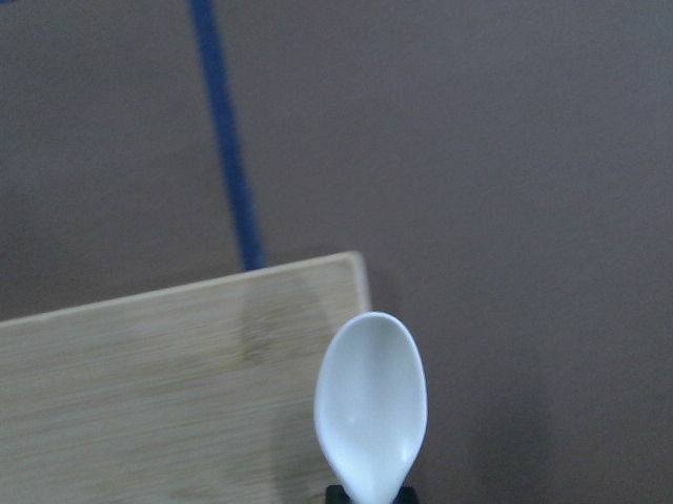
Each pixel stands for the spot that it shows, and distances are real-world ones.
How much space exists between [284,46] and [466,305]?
0.133 metres

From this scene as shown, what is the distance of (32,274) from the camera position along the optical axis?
0.202m

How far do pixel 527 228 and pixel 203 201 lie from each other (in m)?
0.136

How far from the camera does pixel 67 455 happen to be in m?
0.184

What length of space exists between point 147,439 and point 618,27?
255mm

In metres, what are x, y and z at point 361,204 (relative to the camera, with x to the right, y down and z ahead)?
(0.010, -0.021, 0.205)

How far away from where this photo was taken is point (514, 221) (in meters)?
0.206

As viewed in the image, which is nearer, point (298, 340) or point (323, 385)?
point (323, 385)

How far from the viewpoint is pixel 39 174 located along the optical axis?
0.667ft

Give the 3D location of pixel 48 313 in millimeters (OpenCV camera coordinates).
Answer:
(-110, 22, 186)

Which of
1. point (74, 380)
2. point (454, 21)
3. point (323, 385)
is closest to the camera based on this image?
point (323, 385)

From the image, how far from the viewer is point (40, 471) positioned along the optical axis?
0.601 feet

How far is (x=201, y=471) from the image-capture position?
0.605 ft

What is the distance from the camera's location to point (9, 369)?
0.184m

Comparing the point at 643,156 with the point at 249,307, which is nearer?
the point at 249,307

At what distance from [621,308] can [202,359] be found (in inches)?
6.85

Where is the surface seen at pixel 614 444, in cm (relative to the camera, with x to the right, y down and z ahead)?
(11.8, 8.1, 20.7)

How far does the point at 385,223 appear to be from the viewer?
0.205m

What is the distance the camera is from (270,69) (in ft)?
0.674

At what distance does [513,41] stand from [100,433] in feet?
0.751

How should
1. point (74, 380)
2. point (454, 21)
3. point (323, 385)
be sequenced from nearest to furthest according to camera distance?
1. point (323, 385)
2. point (74, 380)
3. point (454, 21)

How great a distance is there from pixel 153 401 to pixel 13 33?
164 millimetres

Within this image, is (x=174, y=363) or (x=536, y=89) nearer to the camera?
(x=174, y=363)
